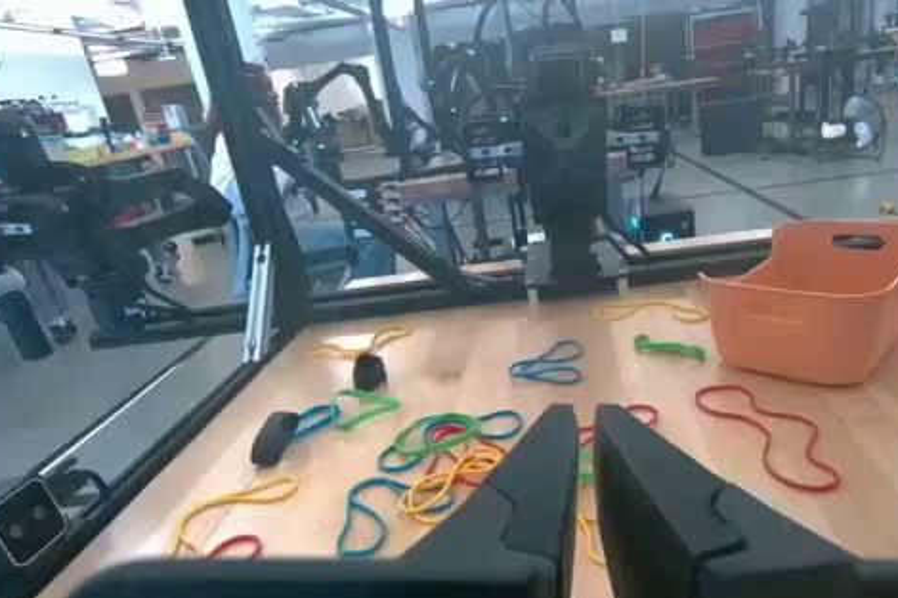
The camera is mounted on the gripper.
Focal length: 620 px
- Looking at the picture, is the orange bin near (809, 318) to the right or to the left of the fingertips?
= right
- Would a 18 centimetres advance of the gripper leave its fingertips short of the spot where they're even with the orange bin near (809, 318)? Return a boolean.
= True
